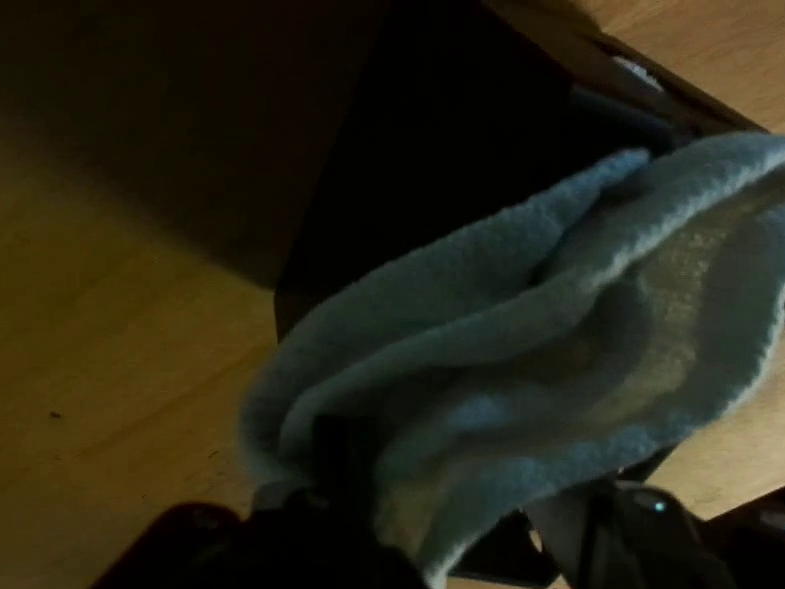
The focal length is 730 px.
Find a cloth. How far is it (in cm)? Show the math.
Position in the image: (564, 336)
Edge pixels: (510, 208), (658, 449)
Apparent size = sqrt((658 - 510)**2 + (449 - 208)**2) = 283 px
Real size ~ 4.7 cm
Distance = focal length * real size / apparent size = 730 * 4.7 / 283 = 12.1 cm
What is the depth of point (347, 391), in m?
0.141
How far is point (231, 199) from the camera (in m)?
0.277
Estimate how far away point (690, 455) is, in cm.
39.2
